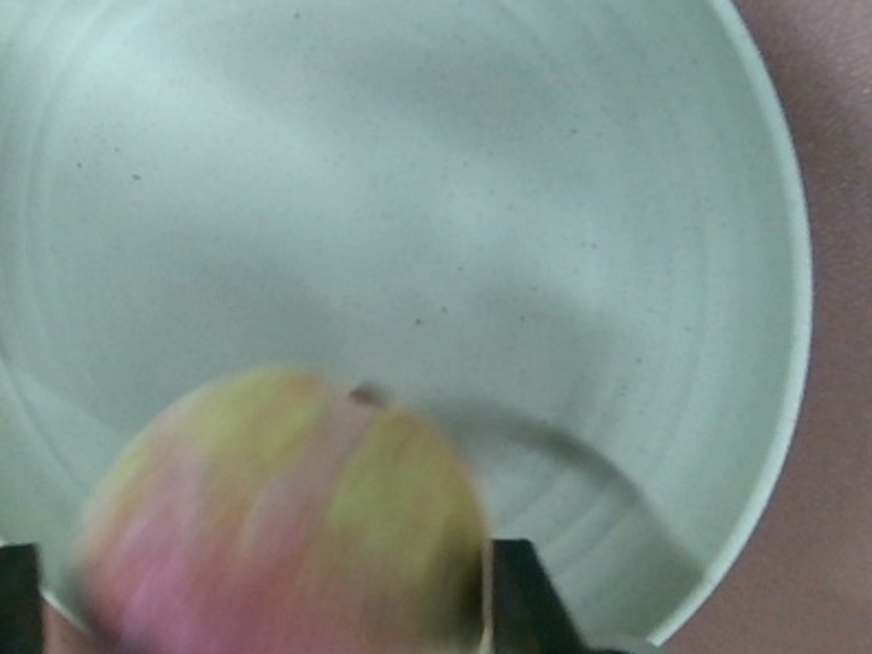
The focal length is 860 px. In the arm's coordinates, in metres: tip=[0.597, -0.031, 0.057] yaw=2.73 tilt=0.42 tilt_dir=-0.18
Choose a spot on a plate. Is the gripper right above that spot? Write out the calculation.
Plate: pixel (340, 146)
Where the gripper would land: (266, 571)
Gap right in the image ≈ -0.005 m, after correcting for the viewing angle (in raw pixels, the point is right of the landing spot)
Gap up in the image ≈ 0.077 m
Image right, in the arm's axes = (cos(yaw), sin(yaw)) = (cos(2.73), sin(2.73)) = (-0.916, 0.400)
Image up, in the arm's axes = (-sin(yaw), cos(yaw)) = (-0.400, -0.916)
Move = gap right × image right + gap up × image up = -0.005 × (-0.916, 0.400) + 0.077 × (-0.400, -0.916) = (-0.026, -0.073) m
New position = tip + move = (0.597, -0.031) + (-0.026, -0.073) = (0.571, -0.104) m
Length of the move = √((-0.026)² + (-0.073)²) = 0.077 m
Lined up (within 0.02 m)? 0.077 ≥ 0.02, so no
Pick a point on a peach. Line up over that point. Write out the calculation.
Peach: pixel (287, 575)
Where the gripper would land: (266, 571)
Gap right in the image ≈ 0.017 m
Gap up in the image ≈ 0.017 m
Image right, in the arm's axes = (cos(yaw), sin(yaw)) = (cos(2.73), sin(2.73)) = (-0.916, 0.400)
Image up, in the arm's axes = (-sin(yaw), cos(yaw)) = (-0.400, -0.916)
Move = gap right × image right + gap up × image up = 0.017 × (-0.916, 0.400) + 0.017 × (-0.400, -0.916) = (-0.022, -0.009) m
New position = tip + move = (0.597, -0.031) + (-0.022, -0.009) = (0.575, -0.040) m
Length of the move = √((-0.022)² + (-0.009)²) = 0.024 m
Lined up before moving (within 0.02 m)? 0.024 ≥ 0.02, so no
